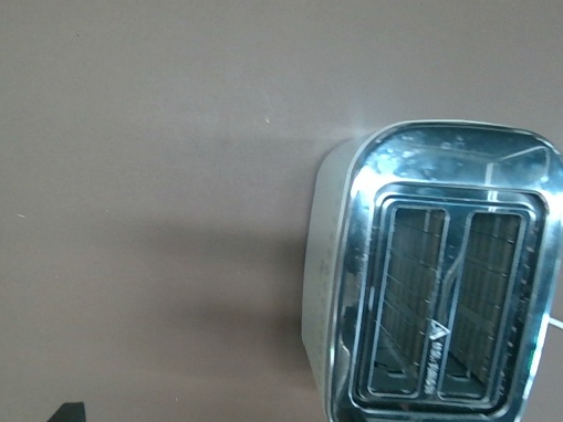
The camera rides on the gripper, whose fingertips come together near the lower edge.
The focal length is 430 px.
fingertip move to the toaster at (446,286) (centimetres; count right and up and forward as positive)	(+15.4, +2.5, +13.7)
